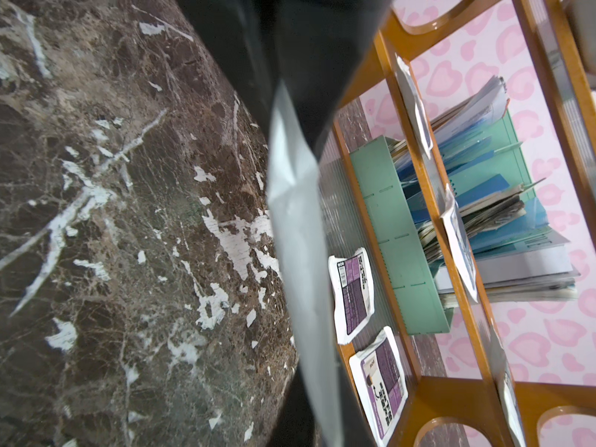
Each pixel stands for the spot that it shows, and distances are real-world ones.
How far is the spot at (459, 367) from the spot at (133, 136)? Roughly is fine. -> Around 80 centimetres.
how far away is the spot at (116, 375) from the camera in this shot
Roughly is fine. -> That's 16 centimetres.
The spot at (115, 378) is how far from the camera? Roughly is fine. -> Depth: 16 centimetres.
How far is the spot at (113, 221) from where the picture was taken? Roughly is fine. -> Estimated at 18 centimetres.
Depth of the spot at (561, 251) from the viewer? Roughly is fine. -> It's 36 centimetres away.
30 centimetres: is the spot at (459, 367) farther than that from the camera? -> Yes
